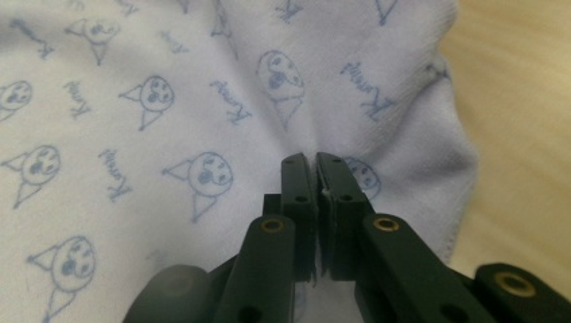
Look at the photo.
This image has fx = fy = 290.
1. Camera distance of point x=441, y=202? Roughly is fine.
10 cm
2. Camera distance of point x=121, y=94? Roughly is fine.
15 cm
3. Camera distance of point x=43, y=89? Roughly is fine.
16 cm
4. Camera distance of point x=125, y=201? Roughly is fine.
12 cm
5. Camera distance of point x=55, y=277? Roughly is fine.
10 cm
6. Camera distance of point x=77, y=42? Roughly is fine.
17 cm
